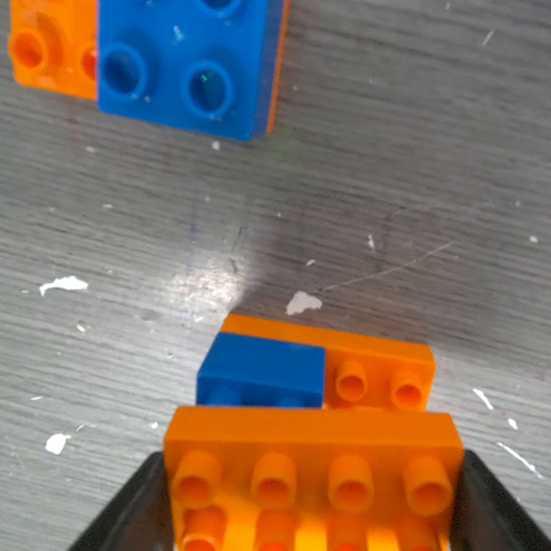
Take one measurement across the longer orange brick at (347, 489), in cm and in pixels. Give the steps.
Physical size ≈ 5.6 cm
Opposite edges: (170, 486), (454, 492)
Apparent size = √((454 - 170)² + (492 - 486)²) = 284 px
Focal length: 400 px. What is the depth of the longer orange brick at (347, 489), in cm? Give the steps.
Depth = focal length · physical size / apparent size = 400 · 5.6 / 284 = 7.9 cm
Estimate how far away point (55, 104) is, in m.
0.11
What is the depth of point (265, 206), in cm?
11.1
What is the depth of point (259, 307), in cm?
12.1
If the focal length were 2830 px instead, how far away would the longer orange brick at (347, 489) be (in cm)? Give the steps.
Depth = focal length · physical size / apparent size = 2830 · 5.6 / 284 = 55.8 cm
